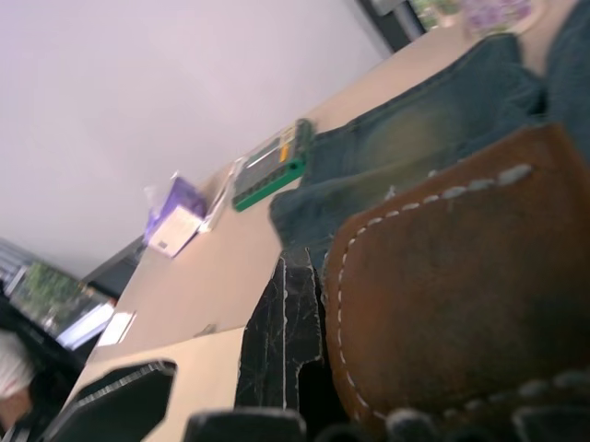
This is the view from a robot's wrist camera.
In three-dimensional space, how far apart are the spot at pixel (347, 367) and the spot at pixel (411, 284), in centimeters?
1.7
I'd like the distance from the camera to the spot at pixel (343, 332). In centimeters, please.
6.0
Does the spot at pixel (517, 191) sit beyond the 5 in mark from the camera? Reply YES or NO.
NO
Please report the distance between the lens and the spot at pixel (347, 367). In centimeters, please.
5.8
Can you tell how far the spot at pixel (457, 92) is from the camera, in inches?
13.3
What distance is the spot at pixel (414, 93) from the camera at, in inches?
15.5
